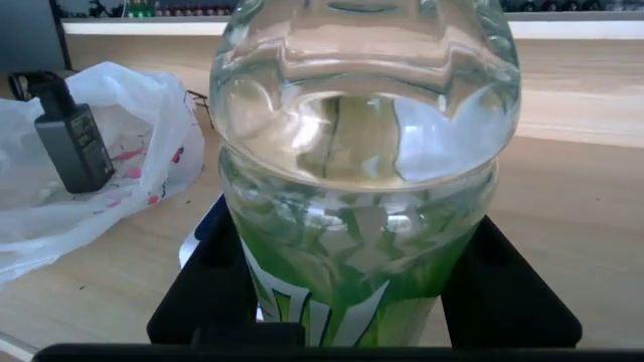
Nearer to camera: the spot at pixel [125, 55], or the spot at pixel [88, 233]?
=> spot at pixel [88, 233]
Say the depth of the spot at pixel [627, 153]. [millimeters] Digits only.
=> 424
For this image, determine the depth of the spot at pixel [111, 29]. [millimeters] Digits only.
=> 553
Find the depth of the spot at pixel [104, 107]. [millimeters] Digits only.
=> 473
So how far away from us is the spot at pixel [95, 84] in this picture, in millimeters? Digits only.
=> 448
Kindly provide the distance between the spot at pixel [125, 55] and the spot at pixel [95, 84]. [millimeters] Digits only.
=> 294
